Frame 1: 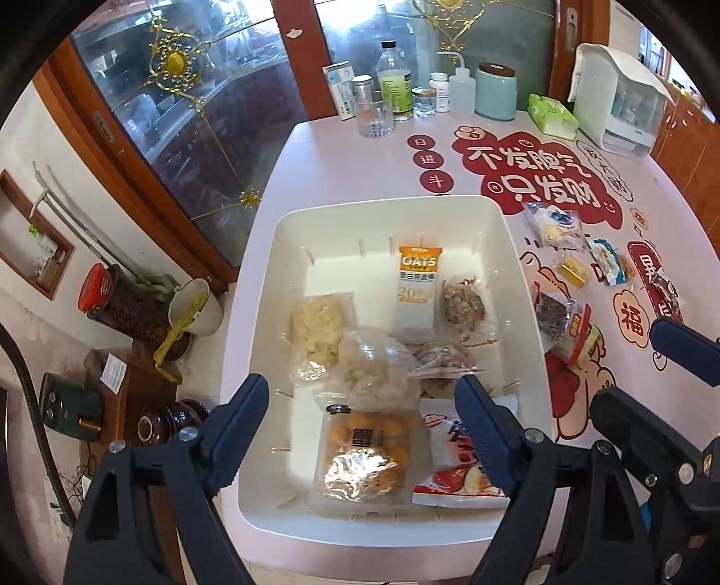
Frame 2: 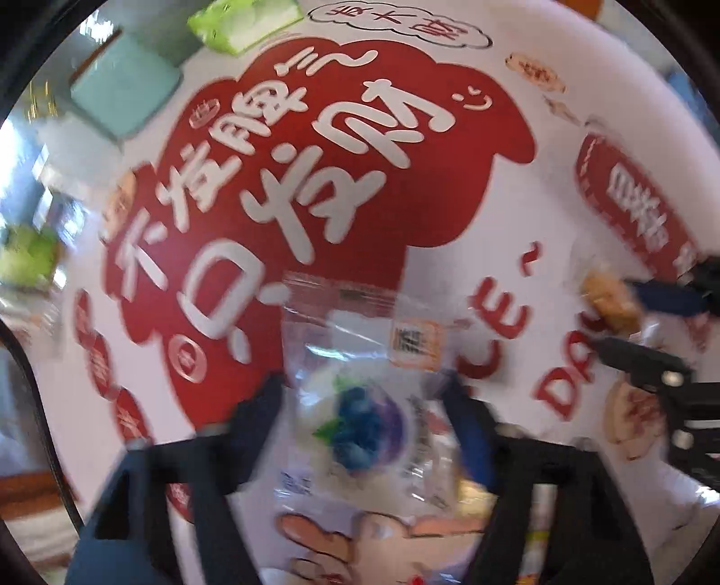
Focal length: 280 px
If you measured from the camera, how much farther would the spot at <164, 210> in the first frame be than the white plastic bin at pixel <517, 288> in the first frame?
0.605 metres
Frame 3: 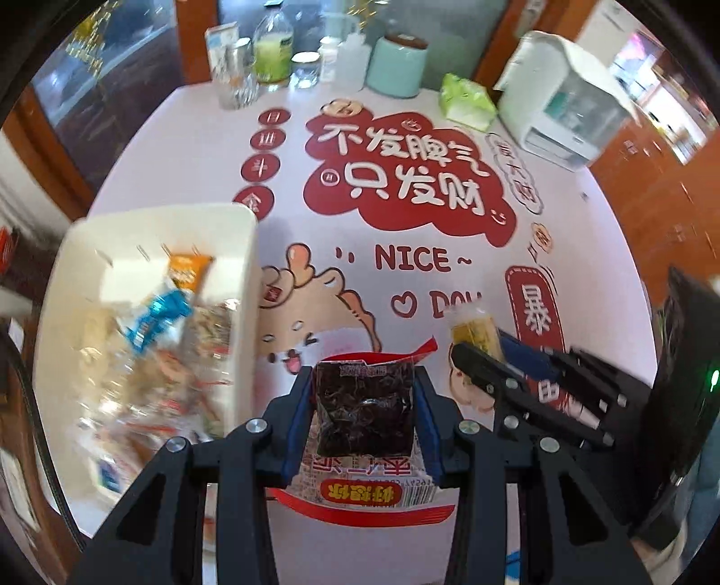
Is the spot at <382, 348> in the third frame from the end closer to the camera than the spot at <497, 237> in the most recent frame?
Yes
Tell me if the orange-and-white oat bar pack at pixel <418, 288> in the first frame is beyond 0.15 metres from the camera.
Yes
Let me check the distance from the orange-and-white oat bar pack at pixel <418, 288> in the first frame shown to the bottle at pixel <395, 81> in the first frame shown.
0.457 metres
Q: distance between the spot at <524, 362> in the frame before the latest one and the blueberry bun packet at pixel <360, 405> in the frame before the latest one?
0.084 metres
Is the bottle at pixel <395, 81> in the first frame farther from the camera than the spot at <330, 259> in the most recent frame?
Yes
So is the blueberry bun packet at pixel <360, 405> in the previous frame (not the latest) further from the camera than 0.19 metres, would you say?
No
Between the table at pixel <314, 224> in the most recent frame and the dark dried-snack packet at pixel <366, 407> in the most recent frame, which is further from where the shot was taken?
The table
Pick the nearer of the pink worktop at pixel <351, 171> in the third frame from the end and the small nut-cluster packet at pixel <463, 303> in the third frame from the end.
The small nut-cluster packet
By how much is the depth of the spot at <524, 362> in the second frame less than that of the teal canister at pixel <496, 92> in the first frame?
0.301 metres
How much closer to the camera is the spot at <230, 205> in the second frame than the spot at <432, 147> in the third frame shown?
0.237 metres
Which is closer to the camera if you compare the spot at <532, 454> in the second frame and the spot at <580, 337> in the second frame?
The spot at <532, 454> in the second frame
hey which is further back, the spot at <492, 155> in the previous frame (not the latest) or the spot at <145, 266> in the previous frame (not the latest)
The spot at <145, 266> in the previous frame (not the latest)
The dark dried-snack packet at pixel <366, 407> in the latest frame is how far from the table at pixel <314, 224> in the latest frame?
0.245 metres
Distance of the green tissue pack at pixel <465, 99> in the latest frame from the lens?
0.382 metres
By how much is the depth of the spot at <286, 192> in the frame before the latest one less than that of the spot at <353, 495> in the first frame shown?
0.048 metres
